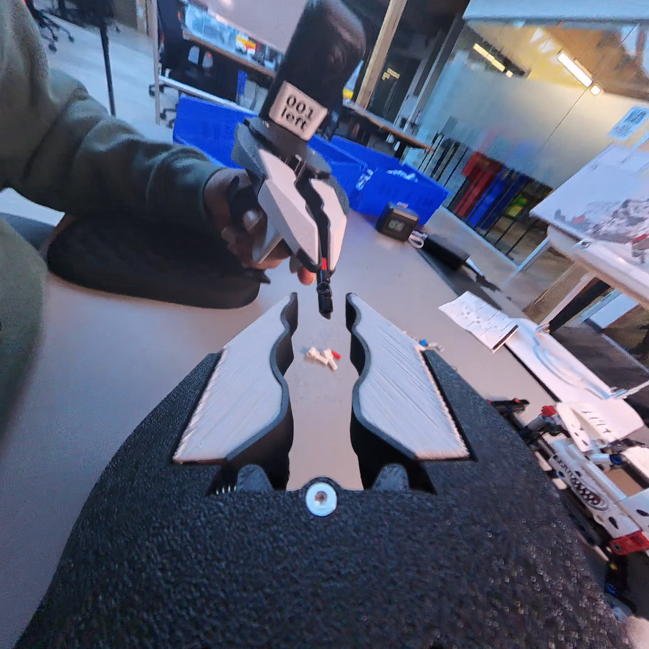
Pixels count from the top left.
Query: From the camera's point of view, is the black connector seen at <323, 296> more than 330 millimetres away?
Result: No.
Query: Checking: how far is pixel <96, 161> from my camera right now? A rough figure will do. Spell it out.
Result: Two hundred fifty-four millimetres.
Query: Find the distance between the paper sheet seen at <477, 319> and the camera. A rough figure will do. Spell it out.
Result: Four hundred sixty-four millimetres.
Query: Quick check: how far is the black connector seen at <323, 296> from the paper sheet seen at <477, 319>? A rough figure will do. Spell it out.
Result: Four hundred fifteen millimetres.
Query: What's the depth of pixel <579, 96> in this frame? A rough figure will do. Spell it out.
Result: Three thousand two hundred forty-seven millimetres.
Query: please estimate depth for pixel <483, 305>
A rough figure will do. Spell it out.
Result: Five hundred one millimetres.
